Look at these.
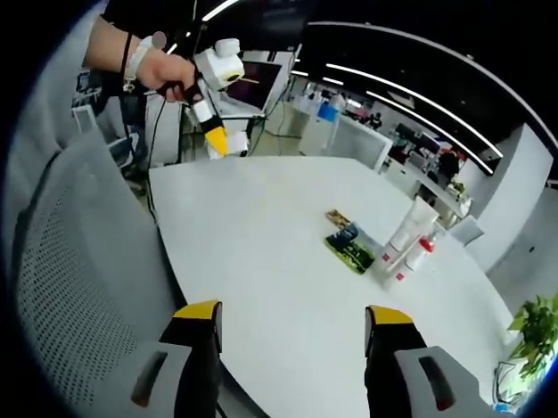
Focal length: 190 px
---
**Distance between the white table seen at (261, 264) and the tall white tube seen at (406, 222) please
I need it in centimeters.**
29.3 centimeters

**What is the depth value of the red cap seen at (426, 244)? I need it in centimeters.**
28.0 centimeters

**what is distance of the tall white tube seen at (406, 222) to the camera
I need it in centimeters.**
31.7 centimeters

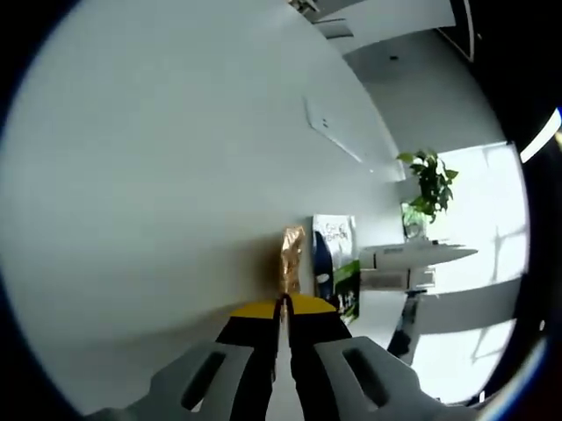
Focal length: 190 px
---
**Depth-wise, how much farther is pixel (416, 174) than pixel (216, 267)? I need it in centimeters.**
68.2 centimeters

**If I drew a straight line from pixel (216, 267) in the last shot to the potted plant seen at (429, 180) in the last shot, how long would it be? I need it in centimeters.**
101.6 centimeters

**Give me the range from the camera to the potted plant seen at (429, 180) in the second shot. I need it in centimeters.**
72.6 centimeters

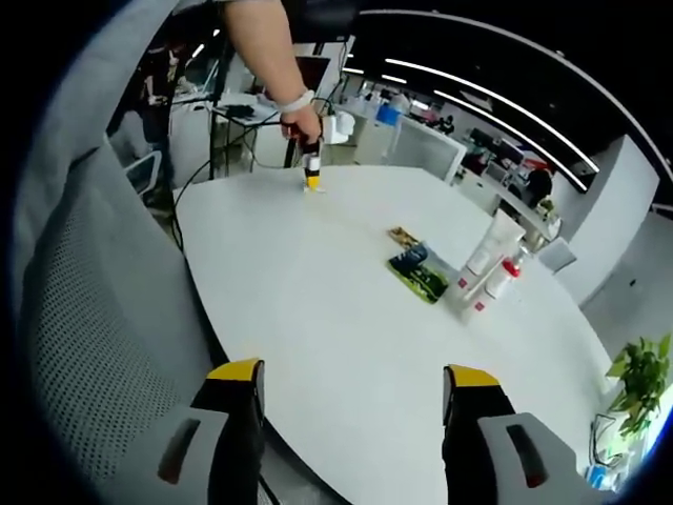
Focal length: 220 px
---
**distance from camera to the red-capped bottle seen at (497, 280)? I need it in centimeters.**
29.5 centimeters

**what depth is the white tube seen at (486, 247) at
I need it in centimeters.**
31.9 centimeters

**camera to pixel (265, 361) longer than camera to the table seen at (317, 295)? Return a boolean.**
false

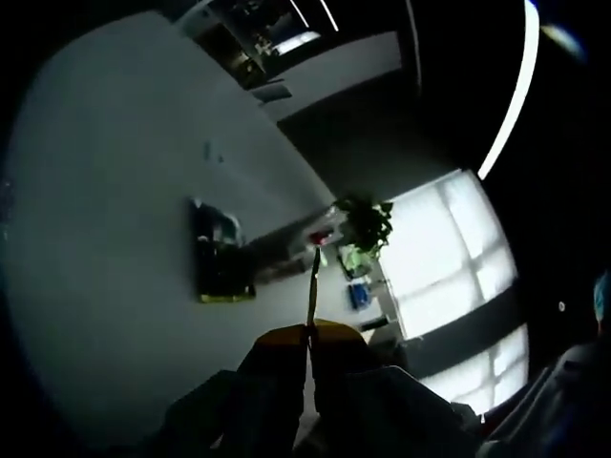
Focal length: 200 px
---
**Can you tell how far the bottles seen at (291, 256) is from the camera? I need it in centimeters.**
31.3 centimeters

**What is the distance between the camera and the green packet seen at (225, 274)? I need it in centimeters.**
27.8 centimeters

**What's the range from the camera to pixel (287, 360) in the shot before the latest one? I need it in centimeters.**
22.7 centimeters

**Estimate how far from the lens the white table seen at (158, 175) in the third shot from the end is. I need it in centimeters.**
8.2 centimeters

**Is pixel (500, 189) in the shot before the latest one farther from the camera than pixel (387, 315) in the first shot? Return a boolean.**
true

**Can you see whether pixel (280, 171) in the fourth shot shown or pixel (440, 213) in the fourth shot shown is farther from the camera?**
pixel (440, 213) in the fourth shot shown

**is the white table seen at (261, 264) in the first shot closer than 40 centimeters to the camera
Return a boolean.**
true

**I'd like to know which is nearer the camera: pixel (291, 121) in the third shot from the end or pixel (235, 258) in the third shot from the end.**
pixel (235, 258) in the third shot from the end

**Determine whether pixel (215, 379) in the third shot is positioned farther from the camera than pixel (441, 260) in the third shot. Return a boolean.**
false

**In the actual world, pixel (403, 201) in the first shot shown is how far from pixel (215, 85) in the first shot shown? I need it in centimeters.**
95.6 centimeters

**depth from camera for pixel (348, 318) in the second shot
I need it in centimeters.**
20.4 centimeters

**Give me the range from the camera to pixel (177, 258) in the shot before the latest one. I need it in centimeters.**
25.9 centimeters

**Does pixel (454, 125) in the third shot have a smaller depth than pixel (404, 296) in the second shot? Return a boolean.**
false

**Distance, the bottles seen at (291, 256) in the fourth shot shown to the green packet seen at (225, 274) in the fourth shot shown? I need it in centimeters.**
10.6 centimeters

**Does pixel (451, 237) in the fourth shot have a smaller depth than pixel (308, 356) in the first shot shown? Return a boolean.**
false

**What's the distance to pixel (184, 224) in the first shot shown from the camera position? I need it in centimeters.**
33.0 centimeters

